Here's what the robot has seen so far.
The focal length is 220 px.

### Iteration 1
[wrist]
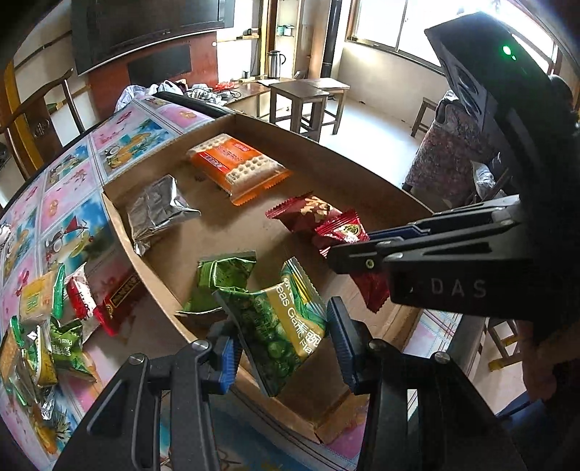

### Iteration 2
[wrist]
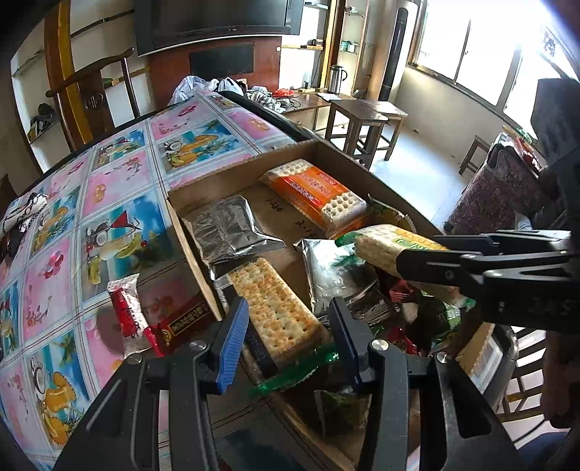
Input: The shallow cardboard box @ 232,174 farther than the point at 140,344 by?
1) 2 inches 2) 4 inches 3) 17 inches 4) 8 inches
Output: 2)
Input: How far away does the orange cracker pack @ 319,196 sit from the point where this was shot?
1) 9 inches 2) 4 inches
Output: 1)
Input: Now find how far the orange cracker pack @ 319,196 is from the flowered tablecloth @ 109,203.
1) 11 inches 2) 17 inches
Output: 1)
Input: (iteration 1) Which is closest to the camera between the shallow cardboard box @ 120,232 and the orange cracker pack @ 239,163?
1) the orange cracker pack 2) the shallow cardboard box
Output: 2)
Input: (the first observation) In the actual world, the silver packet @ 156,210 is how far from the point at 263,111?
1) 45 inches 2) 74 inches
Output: 2)
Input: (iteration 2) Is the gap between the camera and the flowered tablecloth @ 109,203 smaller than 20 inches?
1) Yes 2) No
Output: 1)
